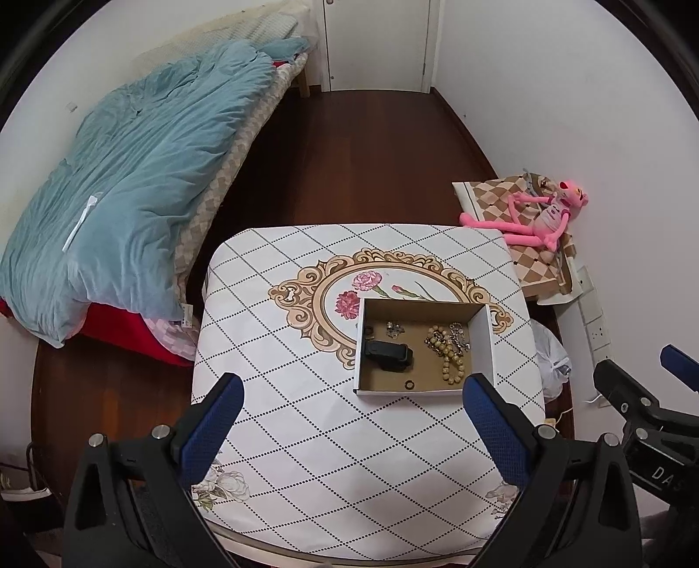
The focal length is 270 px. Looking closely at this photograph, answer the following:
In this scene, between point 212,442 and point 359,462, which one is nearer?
point 212,442

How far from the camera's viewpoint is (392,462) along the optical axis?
31.6cm

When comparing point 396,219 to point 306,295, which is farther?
point 396,219

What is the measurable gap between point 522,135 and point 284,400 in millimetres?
1257

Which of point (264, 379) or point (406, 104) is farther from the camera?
point (406, 104)

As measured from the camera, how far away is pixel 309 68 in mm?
1571

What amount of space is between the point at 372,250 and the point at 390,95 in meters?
2.051

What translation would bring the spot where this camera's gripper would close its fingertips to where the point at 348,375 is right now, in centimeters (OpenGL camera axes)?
(-0.4, -7.7, -24.4)

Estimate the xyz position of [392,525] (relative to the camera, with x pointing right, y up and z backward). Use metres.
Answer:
(0.057, -0.318, -0.269)

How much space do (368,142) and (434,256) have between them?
1.229 m

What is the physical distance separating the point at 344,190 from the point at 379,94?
1.333 m

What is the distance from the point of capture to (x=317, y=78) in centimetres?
166.3

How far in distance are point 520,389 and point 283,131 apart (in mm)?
1802

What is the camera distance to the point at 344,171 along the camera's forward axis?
124.7cm

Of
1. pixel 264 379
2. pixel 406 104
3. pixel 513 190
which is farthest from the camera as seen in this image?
pixel 406 104

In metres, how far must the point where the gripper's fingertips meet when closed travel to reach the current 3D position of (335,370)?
0.259

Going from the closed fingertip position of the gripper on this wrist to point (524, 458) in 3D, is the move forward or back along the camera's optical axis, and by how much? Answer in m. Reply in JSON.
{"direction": "back", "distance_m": 0.073}

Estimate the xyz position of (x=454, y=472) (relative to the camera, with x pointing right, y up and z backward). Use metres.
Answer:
(0.147, -0.249, -0.301)

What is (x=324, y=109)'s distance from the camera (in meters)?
1.616

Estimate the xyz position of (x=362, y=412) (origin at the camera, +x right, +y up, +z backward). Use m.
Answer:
(0.016, -0.161, -0.349)

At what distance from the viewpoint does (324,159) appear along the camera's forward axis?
129.6 centimetres

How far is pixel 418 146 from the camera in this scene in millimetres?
1357

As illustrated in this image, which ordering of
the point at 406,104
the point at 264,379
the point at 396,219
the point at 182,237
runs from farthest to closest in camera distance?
the point at 406,104, the point at 396,219, the point at 182,237, the point at 264,379

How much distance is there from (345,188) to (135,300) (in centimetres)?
103.0

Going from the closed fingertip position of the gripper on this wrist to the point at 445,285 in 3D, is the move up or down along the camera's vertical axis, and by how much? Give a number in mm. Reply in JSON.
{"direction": "up", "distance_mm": 54}

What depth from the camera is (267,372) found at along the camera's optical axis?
377 millimetres

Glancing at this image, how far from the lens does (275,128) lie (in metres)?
1.498
